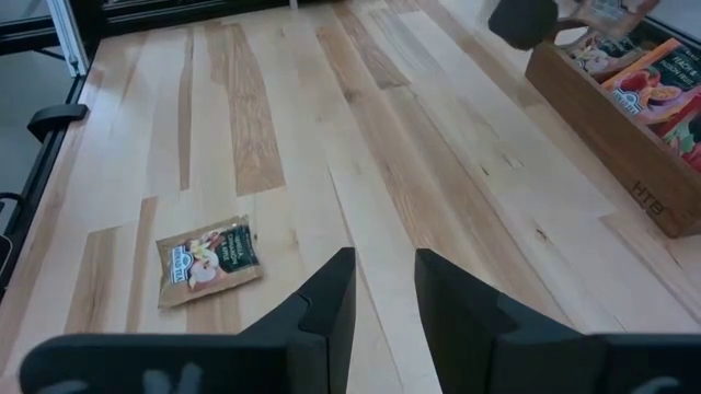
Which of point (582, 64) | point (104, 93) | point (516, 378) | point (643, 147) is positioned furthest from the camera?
point (104, 93)

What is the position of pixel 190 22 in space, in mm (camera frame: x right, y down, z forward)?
(-263, -288, 574)

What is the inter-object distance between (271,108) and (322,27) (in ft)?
0.67

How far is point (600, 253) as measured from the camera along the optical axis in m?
0.27

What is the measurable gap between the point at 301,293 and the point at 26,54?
0.70m

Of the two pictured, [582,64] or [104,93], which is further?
[104,93]

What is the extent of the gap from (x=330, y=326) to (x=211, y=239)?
0.836 feet

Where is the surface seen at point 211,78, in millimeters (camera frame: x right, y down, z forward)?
(-182, -158, 461)

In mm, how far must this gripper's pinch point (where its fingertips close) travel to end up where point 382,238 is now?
182

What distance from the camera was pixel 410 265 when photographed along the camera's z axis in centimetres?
27.3

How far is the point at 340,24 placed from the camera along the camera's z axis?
0.54m

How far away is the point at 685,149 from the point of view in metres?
0.27

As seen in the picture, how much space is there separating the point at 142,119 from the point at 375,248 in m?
0.32

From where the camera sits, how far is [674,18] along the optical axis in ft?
1.53

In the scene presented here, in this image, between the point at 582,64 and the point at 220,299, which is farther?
the point at 582,64

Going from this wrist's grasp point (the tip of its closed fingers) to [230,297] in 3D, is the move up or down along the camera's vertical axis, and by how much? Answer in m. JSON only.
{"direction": "down", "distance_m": 0.054}

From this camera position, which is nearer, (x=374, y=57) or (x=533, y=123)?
(x=533, y=123)

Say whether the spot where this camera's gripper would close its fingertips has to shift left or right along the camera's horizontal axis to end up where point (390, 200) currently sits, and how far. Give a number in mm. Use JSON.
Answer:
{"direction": "right", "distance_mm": 24}

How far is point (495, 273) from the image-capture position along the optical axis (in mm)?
265

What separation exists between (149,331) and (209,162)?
0.17 meters

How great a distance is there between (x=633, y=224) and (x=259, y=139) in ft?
1.15

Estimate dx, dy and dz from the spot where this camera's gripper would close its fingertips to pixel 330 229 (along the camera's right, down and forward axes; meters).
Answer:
(-0.028, 0.007, 0.189)

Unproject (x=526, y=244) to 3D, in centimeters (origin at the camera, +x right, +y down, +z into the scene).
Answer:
(13.8, 3.6, 27.9)

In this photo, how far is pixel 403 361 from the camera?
0.23 metres

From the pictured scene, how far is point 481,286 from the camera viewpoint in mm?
79

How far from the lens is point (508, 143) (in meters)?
0.35

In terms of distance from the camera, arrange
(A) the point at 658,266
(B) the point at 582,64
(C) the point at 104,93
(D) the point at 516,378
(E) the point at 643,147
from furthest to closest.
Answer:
(C) the point at 104,93 → (B) the point at 582,64 → (E) the point at 643,147 → (A) the point at 658,266 → (D) the point at 516,378
